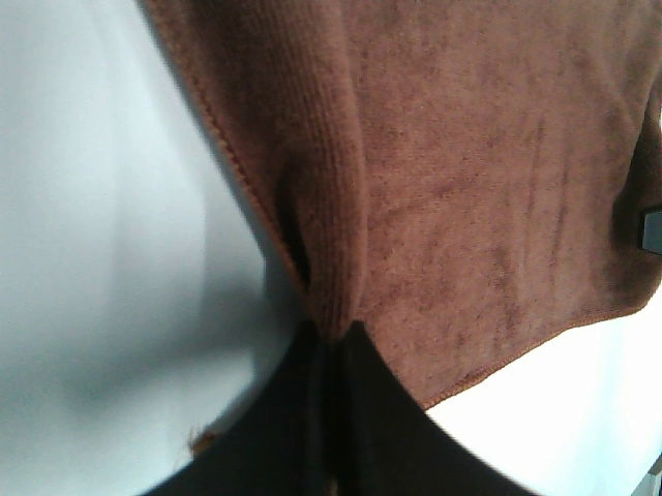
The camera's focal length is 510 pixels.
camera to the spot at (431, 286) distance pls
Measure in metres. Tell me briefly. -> Seen from the camera, the spot at (431, 286) lies at a depth of 0.175 meters.
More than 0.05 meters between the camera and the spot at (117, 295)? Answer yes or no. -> yes
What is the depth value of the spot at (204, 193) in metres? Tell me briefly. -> The estimated depth of the spot at (204, 193) from the camera is 0.115 meters.
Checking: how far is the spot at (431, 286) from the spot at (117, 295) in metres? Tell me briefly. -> A string stretched from the spot at (431, 286) to the spot at (117, 295) would measure 0.106 meters.
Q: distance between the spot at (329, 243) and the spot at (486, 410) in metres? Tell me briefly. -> Between the spot at (329, 243) and the spot at (486, 410), the distance is 0.144 meters.
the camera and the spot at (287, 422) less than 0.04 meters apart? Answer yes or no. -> no
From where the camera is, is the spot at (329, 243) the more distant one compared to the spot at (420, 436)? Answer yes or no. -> yes
